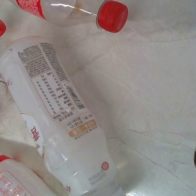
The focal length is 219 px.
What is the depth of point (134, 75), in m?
0.236
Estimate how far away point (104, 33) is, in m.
0.257
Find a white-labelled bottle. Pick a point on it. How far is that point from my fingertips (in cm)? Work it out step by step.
Where the fingertips would meet: pixel (85, 150), depth ≈ 9.3 cm
White-labelled bottle: pixel (56, 112), depth ≈ 20.8 cm
Ahead = object depth − fingertip depth = 20.8 − 9.3 = 11.5 cm
Right of the fingertips ≈ -2.6 cm
Down from the fingertips ≈ 0.7 cm
Total distance = √(ahead² + right² + down²) = √(11.5² + (-2.6)² + 0.7²) = 11.8 cm
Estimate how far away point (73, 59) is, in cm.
27.4
